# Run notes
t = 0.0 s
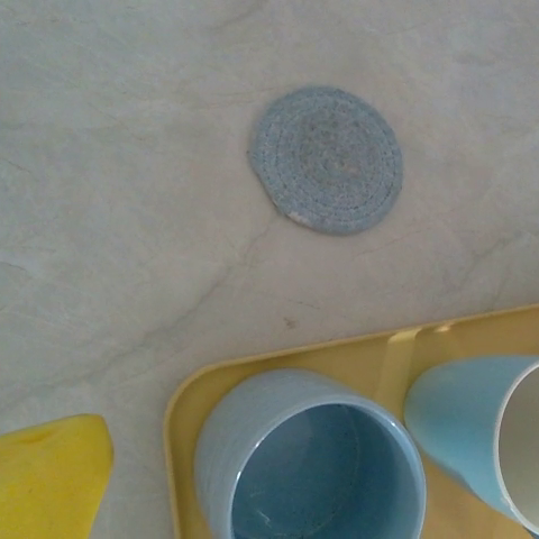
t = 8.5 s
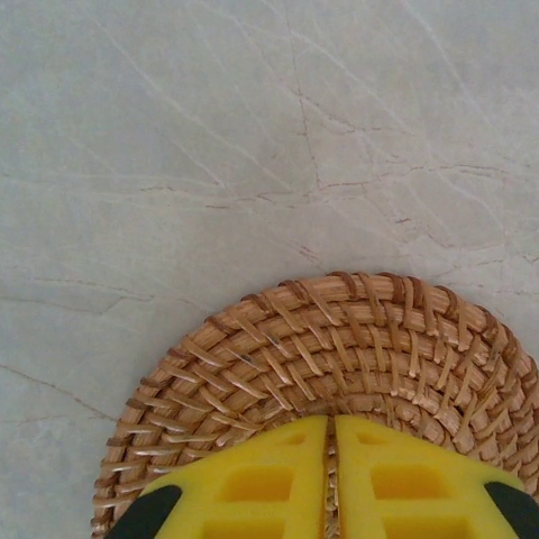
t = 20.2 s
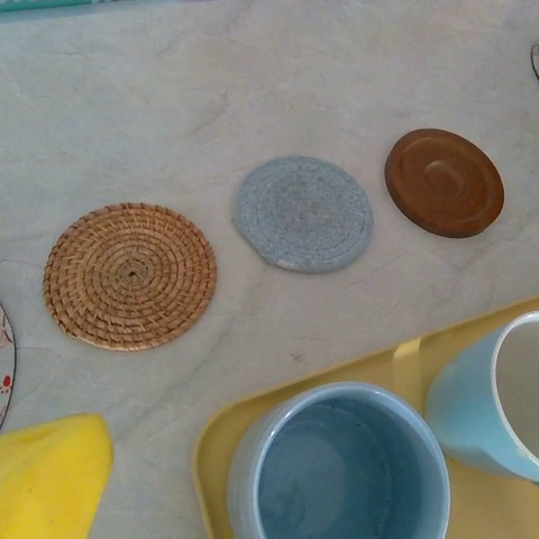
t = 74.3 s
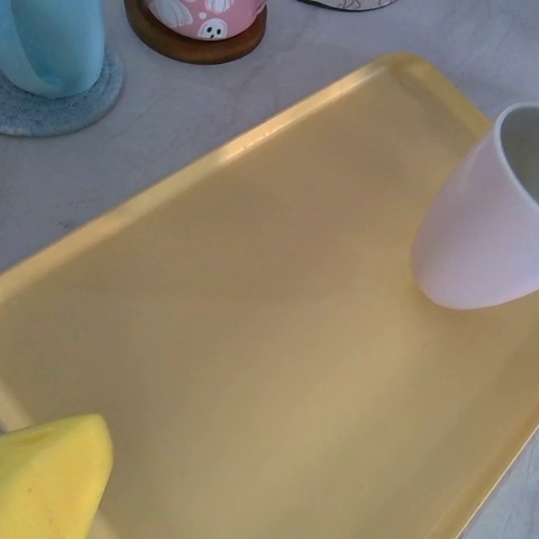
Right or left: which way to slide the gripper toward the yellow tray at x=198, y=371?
Going by the photo, left.
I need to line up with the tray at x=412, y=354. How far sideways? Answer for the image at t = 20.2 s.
Estimate: 60 millimeters to the right.
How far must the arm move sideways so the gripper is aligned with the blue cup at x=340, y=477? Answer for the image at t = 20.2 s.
Estimate: 7 millimeters to the right.
